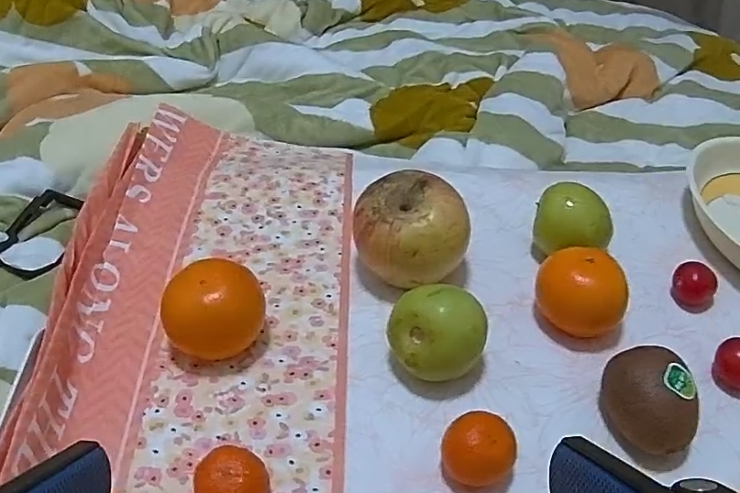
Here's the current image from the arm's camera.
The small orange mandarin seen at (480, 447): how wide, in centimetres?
3.6
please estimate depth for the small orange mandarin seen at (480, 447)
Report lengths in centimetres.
31.1
